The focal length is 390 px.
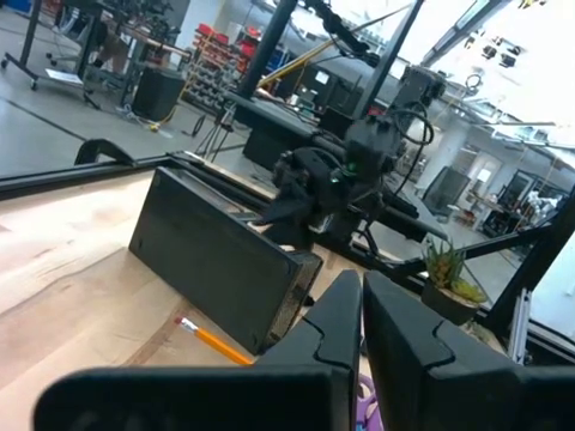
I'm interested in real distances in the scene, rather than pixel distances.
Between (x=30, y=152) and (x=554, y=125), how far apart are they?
452.0 centimetres

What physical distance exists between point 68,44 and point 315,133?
12.975ft

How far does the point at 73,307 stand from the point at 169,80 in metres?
3.834

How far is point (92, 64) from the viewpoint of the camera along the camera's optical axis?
3793mm

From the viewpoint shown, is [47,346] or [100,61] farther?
[100,61]

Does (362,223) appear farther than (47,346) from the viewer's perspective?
Yes

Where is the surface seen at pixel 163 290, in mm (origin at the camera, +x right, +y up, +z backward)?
(-129, -79, -420)

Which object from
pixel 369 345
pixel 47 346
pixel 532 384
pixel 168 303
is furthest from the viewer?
pixel 168 303

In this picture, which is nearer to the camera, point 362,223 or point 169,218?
point 169,218

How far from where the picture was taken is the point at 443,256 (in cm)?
64.8

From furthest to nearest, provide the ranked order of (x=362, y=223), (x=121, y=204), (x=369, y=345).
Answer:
(x=362, y=223) → (x=121, y=204) → (x=369, y=345)

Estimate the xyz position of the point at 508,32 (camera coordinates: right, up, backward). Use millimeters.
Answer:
(2101, 1741, -3482)

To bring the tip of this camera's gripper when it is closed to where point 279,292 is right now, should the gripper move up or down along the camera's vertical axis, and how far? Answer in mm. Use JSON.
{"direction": "down", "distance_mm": 52}

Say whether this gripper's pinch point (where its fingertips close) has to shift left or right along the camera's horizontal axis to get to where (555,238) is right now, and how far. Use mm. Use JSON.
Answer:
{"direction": "right", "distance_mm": 465}

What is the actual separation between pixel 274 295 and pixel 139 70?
3.955 m

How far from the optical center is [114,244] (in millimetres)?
458

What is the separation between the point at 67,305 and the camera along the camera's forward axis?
344 millimetres

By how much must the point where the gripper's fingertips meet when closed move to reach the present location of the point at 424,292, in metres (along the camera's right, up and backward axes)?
(0.218, -0.115, -0.547)

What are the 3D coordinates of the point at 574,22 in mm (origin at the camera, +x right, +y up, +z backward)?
(2481, 1680, -3104)

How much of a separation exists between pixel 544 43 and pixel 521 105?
63.9 cm

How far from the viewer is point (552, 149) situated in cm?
389.7

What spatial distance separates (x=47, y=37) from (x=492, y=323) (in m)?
4.671

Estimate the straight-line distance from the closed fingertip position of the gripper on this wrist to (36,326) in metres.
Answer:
0.300

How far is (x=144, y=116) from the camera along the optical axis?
3.818 m

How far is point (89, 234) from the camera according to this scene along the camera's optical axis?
0.455 metres

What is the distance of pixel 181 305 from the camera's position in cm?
40.9

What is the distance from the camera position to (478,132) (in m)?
4.253
